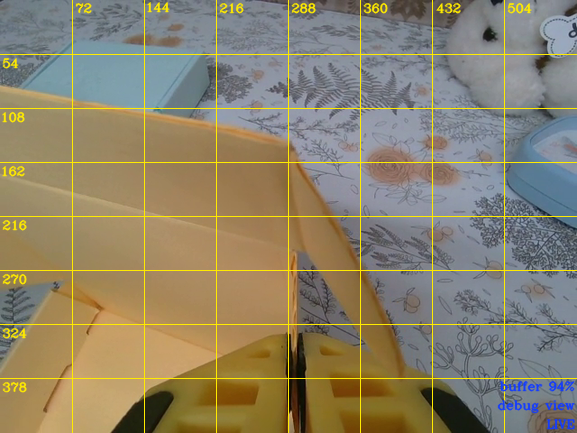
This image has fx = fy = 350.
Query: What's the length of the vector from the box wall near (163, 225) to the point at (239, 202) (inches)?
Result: 1.3 inches
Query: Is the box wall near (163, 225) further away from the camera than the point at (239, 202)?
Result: yes
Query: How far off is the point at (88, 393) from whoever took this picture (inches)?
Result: 8.0 inches
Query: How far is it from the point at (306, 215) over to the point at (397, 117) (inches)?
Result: 12.8 inches
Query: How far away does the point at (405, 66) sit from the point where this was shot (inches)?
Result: 16.1 inches
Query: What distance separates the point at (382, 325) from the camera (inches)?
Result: 2.4 inches
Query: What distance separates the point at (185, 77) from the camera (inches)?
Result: 13.1 inches
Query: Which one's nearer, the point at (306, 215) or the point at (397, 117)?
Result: the point at (306, 215)
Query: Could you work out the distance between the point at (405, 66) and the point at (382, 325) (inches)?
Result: 16.4 inches
